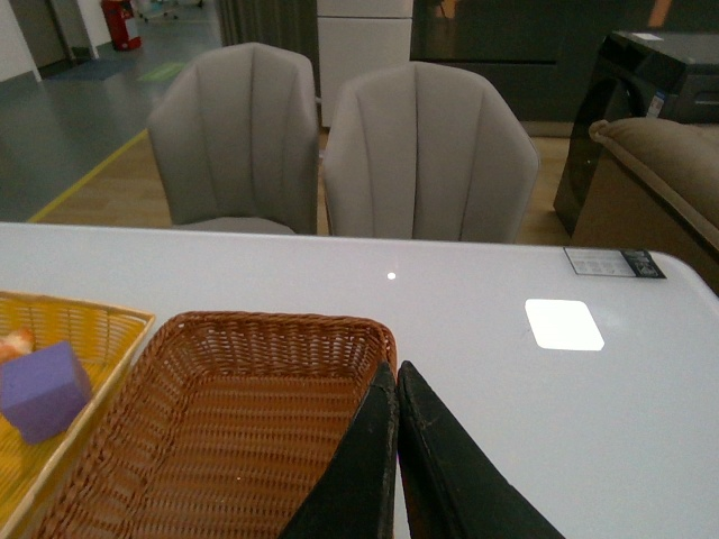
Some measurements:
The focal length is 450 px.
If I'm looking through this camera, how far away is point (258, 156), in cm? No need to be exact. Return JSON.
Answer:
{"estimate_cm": 115}
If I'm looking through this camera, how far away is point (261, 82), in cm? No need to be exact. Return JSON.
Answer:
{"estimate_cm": 106}
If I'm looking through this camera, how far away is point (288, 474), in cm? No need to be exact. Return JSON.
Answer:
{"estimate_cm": 41}
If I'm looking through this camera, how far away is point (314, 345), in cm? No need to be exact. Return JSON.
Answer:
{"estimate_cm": 49}
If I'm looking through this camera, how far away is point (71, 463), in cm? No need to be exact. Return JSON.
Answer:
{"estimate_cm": 39}
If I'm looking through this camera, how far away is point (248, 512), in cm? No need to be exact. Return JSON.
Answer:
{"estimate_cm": 38}
